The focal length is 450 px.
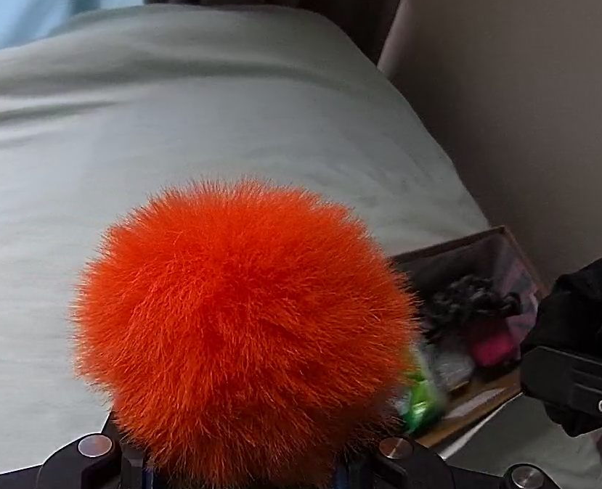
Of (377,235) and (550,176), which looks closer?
(377,235)

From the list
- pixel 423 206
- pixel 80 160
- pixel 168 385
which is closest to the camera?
pixel 168 385

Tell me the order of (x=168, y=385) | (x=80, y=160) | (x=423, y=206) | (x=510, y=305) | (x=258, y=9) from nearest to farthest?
(x=168, y=385) → (x=510, y=305) → (x=80, y=160) → (x=423, y=206) → (x=258, y=9)

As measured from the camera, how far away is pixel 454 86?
773 mm

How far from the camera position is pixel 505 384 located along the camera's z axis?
1.304 feet

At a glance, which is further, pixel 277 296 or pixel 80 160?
pixel 80 160

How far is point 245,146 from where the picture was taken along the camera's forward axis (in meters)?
0.562

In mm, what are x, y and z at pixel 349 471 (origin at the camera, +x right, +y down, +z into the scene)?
(10, 41, 74)

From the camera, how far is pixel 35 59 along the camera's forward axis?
512mm

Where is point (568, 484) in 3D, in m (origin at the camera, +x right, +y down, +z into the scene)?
(0.335, 0.278, 0.410)

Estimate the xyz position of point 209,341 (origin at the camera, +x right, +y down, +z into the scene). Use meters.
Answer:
(-0.014, 0.015, 0.068)

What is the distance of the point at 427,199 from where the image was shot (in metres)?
0.593

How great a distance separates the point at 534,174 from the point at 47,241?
711 millimetres

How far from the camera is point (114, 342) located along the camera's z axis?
69 millimetres

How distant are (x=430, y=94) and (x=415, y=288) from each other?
0.519m

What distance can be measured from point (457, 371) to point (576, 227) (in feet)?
1.174

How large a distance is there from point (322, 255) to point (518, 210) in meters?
0.730

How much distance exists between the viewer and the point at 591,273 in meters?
0.145

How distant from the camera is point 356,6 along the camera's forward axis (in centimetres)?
83.8

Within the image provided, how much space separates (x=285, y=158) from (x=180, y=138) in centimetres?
13.7

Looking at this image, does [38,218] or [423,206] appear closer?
[38,218]

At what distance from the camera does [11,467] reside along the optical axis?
293 mm

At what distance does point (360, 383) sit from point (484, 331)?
1.339ft
